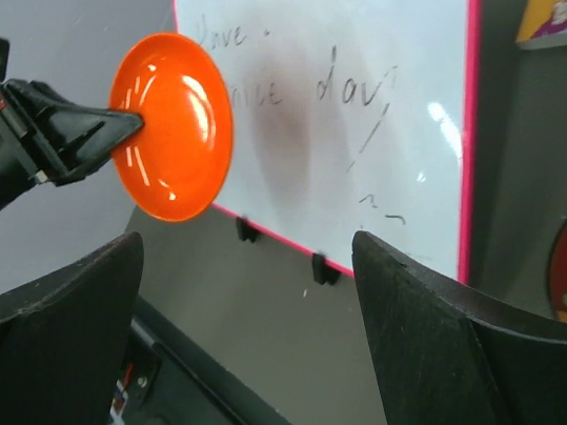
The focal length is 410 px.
> In which direction, left or right, would the orange plate at pixel column 171, row 165 need to slide to be horizontally centred in this wrist-camera image?
Right.
> Could you check if the cartoon-cover book is to the left or right of the orange plate at pixel column 171, row 165 in this image?
Right.
> Considering only the image's vertical axis, to reach the orange plate at pixel column 171, row 165, which way does the cartoon-cover book need to move?
Down.
